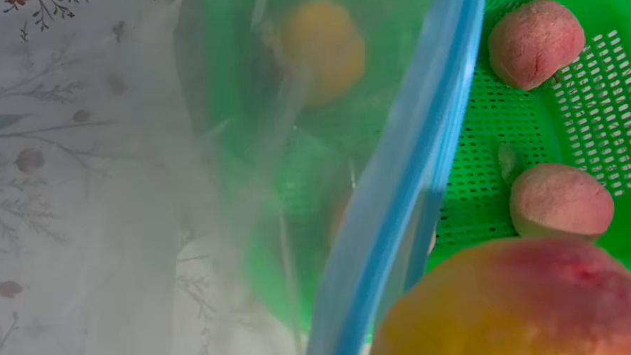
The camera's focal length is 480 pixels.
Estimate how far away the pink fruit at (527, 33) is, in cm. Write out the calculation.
Real span: about 6.1 cm
Edges: (511, 11), (554, 72)
Apparent span = sqrt((554 - 511)^2 + (72 - 11)^2) = 75 px
Distance = focal length * real span / apparent span = 480 * 6.1 / 75 = 39.0 cm
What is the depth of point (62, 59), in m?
0.325
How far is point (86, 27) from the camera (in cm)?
33.8
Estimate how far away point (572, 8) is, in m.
0.430
